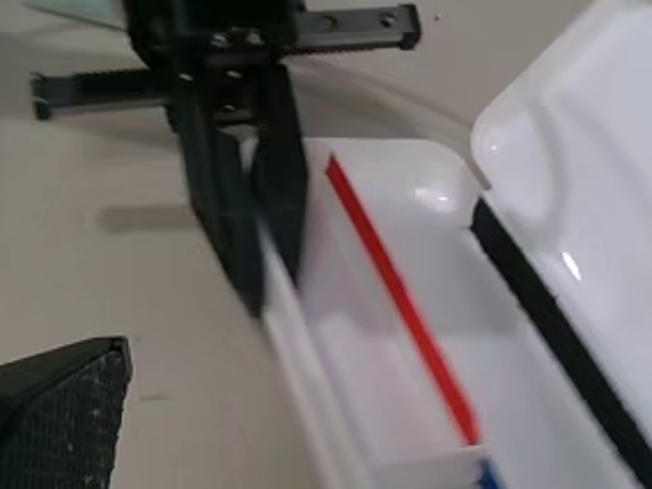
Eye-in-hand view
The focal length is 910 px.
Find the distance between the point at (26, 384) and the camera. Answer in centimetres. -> It's 8.0 centimetres away.
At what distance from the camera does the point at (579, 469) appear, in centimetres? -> It's roughly 24.4 centimetres from the lens.
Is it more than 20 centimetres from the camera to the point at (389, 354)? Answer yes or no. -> Yes.
